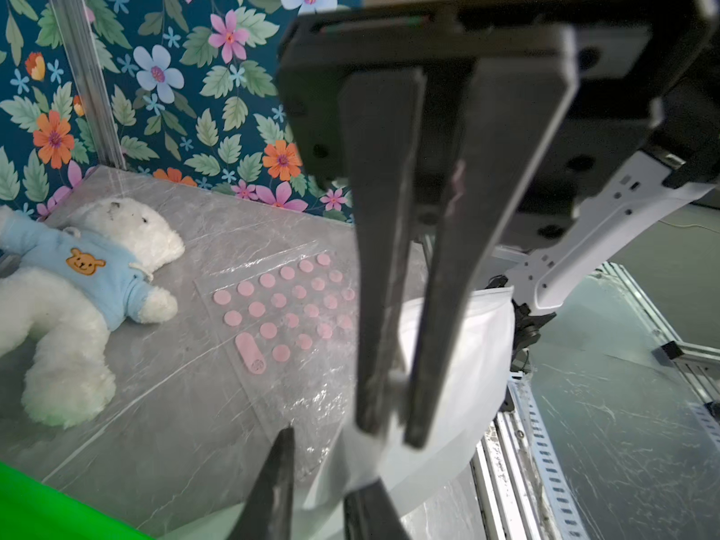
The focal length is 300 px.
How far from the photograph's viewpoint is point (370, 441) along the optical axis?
0.231 ft

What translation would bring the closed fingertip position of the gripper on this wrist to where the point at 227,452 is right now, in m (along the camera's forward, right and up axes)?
(0.242, -0.145, -0.150)

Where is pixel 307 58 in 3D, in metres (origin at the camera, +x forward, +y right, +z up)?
(0.073, -0.013, 0.048)

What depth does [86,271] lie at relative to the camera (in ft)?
1.072

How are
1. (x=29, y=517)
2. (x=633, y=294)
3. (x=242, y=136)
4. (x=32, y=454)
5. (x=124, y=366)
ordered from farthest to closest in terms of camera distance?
(x=633, y=294), (x=242, y=136), (x=124, y=366), (x=32, y=454), (x=29, y=517)

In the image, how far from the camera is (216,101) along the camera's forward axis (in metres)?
0.552

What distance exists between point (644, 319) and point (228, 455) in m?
0.917

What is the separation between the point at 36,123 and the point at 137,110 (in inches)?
6.59

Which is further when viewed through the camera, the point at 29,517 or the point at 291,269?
the point at 291,269

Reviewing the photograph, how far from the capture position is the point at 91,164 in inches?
22.10

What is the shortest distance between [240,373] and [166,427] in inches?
4.01

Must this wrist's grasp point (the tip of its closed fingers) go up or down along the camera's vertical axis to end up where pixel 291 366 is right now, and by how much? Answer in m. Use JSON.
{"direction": "down", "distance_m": 0.081}

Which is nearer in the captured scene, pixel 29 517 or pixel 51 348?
pixel 29 517

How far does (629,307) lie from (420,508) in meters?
0.718

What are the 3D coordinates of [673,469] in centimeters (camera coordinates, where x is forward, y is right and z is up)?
(53.0, 47.7, -28.7)

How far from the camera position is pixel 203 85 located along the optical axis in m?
0.531

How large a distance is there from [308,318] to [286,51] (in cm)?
43.8

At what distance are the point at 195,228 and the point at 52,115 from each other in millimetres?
285

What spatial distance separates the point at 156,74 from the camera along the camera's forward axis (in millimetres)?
512

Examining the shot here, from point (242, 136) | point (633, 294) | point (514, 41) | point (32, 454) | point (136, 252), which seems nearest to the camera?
point (514, 41)

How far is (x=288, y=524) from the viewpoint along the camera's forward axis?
2.88 inches

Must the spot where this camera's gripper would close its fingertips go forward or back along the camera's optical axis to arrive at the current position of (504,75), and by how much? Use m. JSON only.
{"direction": "back", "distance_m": 0.033}

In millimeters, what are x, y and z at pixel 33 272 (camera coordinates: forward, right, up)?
(296, -371, -2)

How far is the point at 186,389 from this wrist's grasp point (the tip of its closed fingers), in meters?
0.354

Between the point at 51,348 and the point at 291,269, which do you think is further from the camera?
the point at 291,269

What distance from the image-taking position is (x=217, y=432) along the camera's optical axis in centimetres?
34.5

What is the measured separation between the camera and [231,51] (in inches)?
19.66
